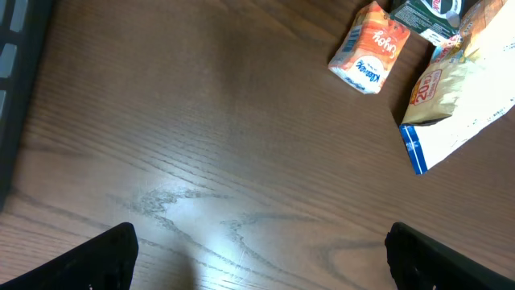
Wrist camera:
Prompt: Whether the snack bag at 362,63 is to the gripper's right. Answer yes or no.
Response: yes

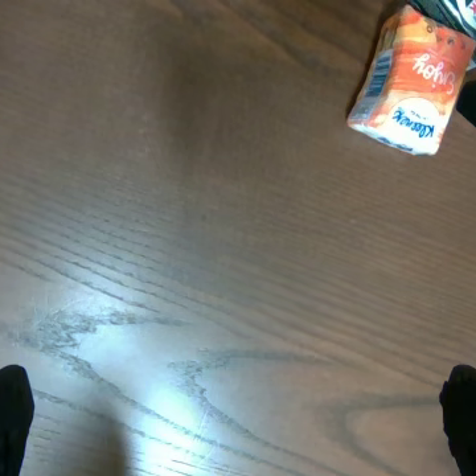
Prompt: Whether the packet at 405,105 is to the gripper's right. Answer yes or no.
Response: yes

